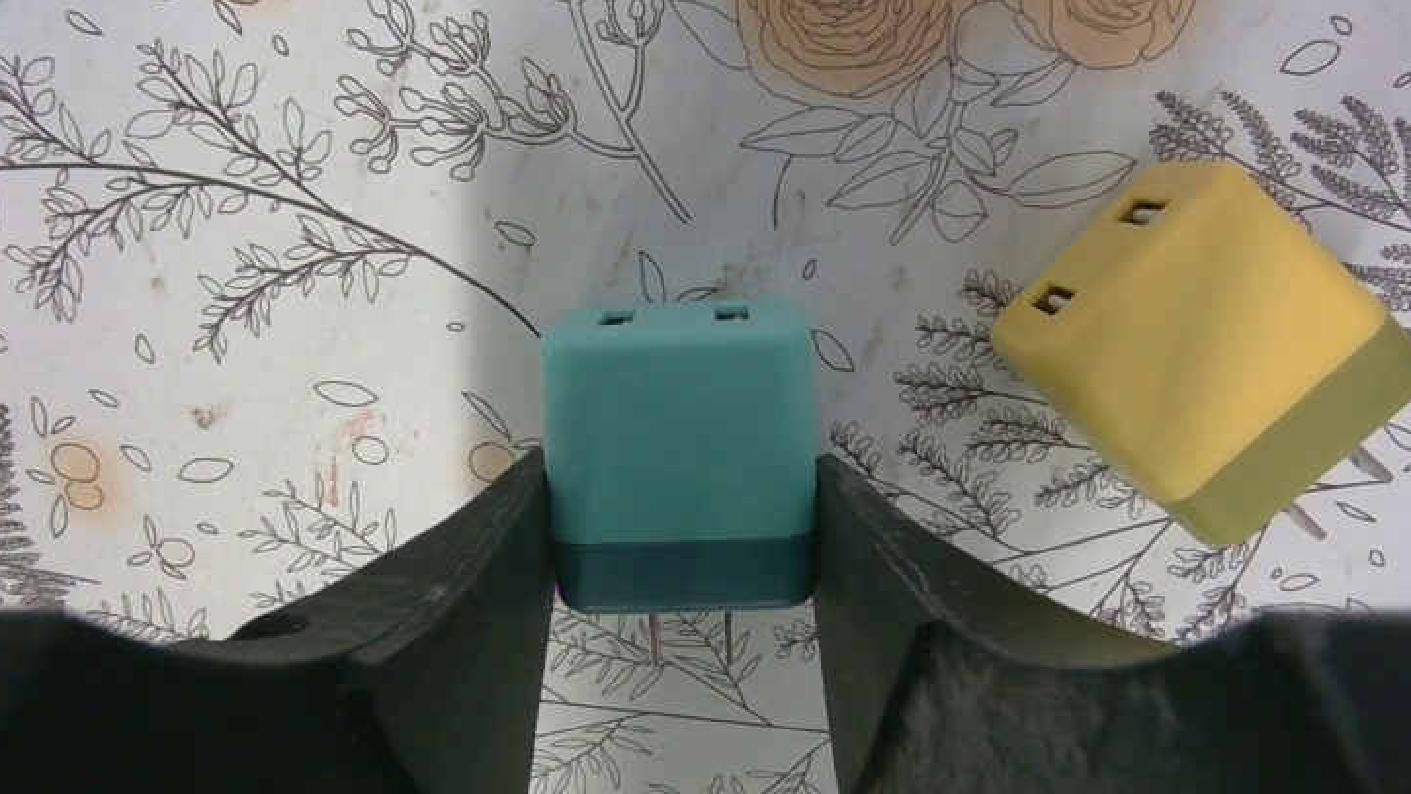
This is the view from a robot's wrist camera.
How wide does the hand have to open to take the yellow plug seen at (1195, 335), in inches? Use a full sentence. The width of the yellow plug seen at (1195, 335) is 1.9 inches.
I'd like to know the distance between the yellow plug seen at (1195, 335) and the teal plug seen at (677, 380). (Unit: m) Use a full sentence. Measured point to point, the yellow plug seen at (1195, 335) and the teal plug seen at (677, 380) are 0.073 meters apart.
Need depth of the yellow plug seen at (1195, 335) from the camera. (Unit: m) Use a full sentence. From where the picture was taken, the yellow plug seen at (1195, 335) is about 0.118 meters away.
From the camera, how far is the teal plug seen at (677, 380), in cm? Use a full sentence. The range from the camera to the teal plug seen at (677, 380) is 12.1 centimeters.
